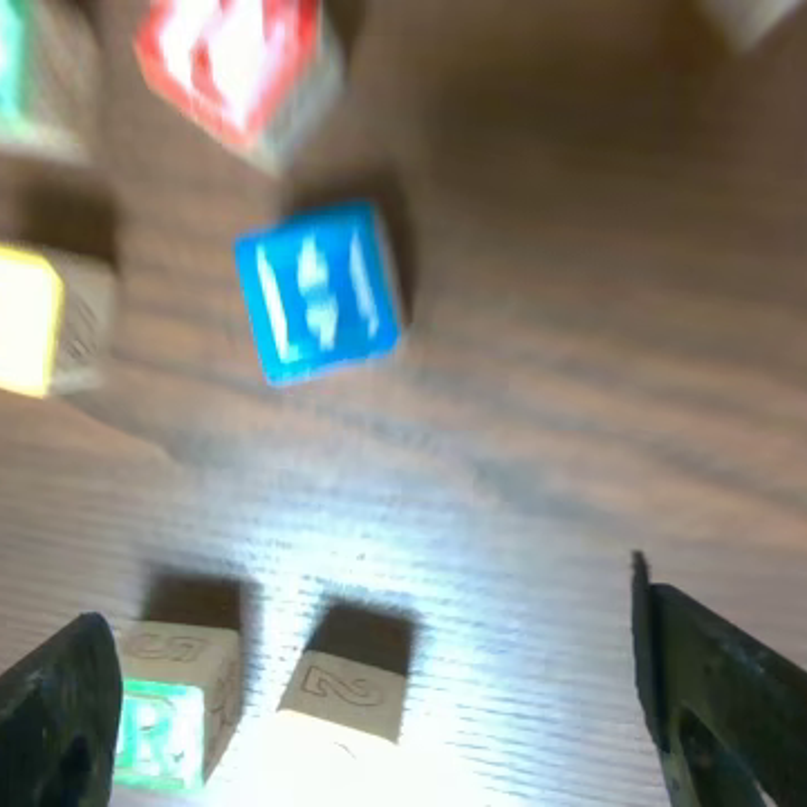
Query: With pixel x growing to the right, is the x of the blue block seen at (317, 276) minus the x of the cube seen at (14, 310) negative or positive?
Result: positive
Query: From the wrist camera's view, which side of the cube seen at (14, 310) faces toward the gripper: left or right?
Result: right
